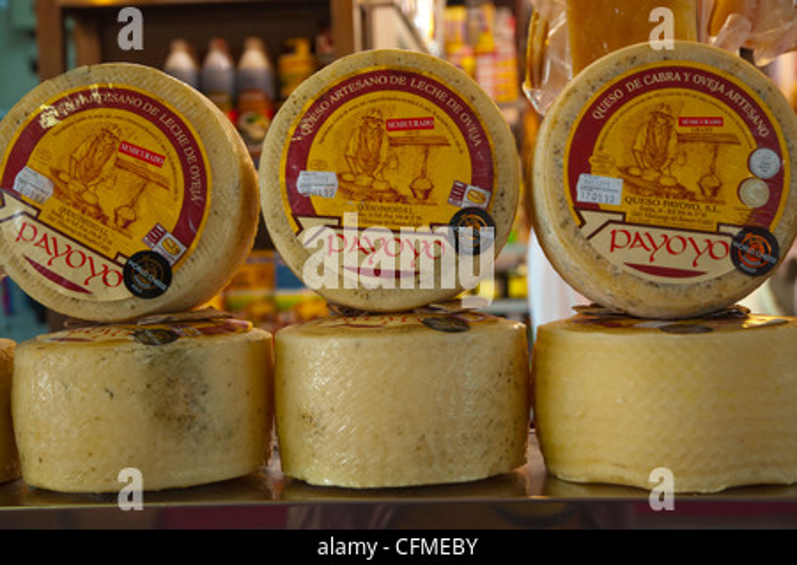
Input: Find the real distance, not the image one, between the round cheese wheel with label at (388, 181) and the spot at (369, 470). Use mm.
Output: 206 mm.
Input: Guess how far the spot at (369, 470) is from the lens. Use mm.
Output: 865 mm.
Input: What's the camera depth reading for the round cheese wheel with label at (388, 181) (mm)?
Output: 898 mm.
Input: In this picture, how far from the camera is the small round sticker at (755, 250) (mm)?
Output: 875 mm.
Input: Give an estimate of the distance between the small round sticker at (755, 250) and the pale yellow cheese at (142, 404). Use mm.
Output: 443 mm.
